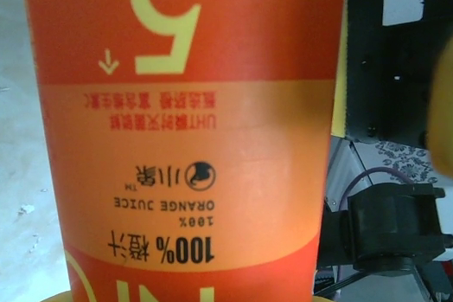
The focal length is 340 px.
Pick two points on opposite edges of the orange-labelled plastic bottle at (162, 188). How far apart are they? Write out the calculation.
True size ≈ 4.8 cm
Endpoints: (54, 188), (323, 188)
Size in the image = 323 - 54 = 269 px
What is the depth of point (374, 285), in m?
0.560
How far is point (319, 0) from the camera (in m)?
0.047
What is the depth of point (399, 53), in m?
0.126
